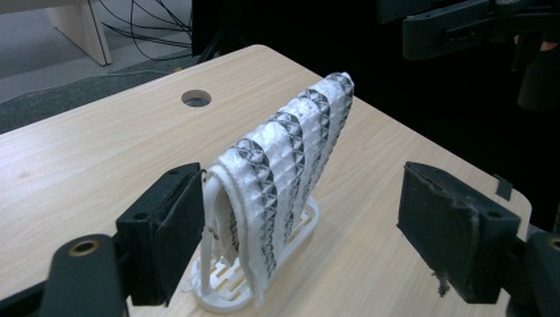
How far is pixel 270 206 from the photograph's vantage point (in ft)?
0.537

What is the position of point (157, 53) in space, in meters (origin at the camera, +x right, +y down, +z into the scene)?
(-0.727, -0.625, 1.694)

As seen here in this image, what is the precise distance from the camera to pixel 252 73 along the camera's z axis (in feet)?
1.852

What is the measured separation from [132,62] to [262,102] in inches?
55.32

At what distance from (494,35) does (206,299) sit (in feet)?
0.927

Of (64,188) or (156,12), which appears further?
(156,12)

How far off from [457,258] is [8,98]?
170.7cm

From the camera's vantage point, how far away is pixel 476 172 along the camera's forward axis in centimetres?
47.5

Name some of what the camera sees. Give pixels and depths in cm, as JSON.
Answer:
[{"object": "cloth", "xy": [291, 152], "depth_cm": 17.1}]

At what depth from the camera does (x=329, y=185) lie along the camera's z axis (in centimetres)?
40.1

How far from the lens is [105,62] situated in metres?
1.503

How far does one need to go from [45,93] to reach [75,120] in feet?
3.970

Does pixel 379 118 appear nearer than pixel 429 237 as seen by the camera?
No

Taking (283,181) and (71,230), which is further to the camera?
(71,230)

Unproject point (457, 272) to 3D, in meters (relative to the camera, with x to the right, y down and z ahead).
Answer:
(0.045, 0.029, 0.073)

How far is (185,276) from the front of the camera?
28.7 cm

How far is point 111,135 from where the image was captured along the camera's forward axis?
394mm

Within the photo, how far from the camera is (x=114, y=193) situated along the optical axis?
13.19 inches
